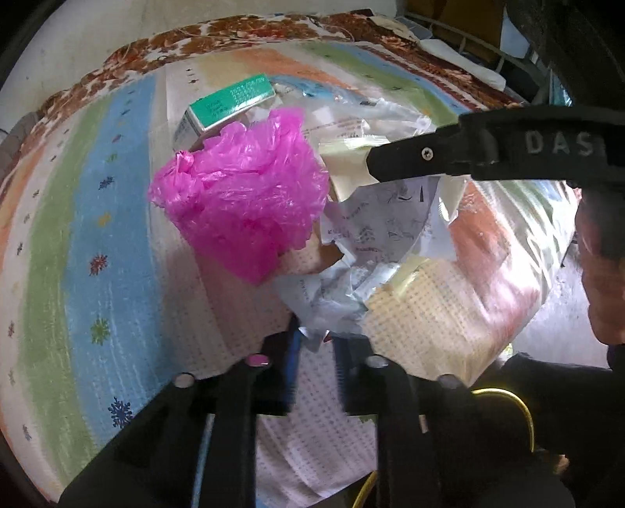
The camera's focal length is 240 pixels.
Estimate how far from the lens the spot at (451, 353) is. (in mm) No need to be exact. Reply in plain English.
Answer: Along the camera's viewing axis, the spot at (451, 353) is 132 mm out.
Give the depth of the spot at (513, 190) relative to the camera. (in mm) No need to be exact. Reply in plain English.
Answer: Looking through the camera, the spot at (513, 190) is about 243 mm away.
Between the spot at (369, 460) and the spot at (360, 107), which is nearer the lens? Reply in plain English.
Answer: Of the spot at (360, 107) and the spot at (369, 460), the one in front from the camera's view is the spot at (369, 460).
Let me check the distance from the spot at (513, 190) to the spot at (309, 265). (in mm) No need to be exact. Reply in plain English.
Answer: The distance of the spot at (513, 190) from the spot at (309, 265) is about 312 mm.
What's the range from the camera to the spot at (309, 265) (mm)? No need to be exact. Reply in plain English.
Answer: The spot at (309, 265) lies at roughly 153 mm from the camera.
What's the z-distance of the spot at (334, 124) from the camera (mm)? No need to be exact. Reply in plain English.
Answer: The distance from the camera to the spot at (334, 124) comes out to 153 mm.
